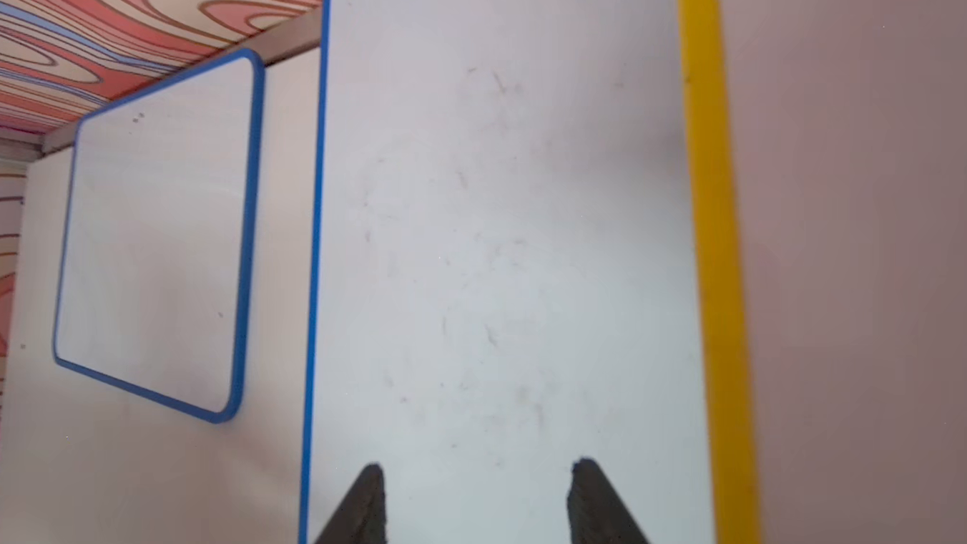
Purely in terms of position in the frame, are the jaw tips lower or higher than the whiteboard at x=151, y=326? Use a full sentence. In the frame, the jaw tips appear lower than the whiteboard at x=151, y=326.
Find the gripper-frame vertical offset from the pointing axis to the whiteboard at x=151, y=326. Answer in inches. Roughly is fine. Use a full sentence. The up/down offset of the whiteboard at x=151, y=326 from the tool axis, in the tool frame, is 5 inches down.
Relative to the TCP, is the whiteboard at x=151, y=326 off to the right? nope
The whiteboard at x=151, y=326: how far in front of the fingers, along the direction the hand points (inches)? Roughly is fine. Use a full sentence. The gripper's remaining advance to be level with the whiteboard at x=151, y=326 is 9 inches.
